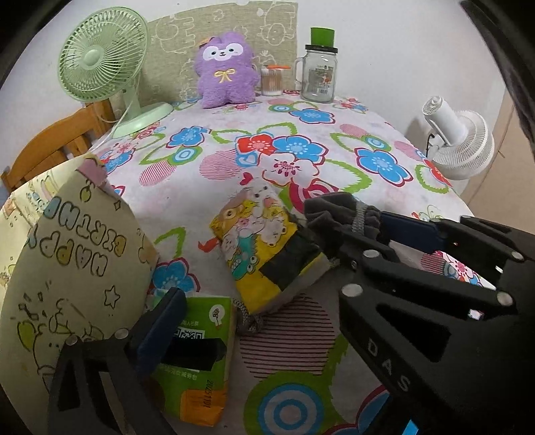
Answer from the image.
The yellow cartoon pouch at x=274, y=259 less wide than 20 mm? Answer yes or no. No
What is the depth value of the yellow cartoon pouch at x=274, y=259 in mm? 106
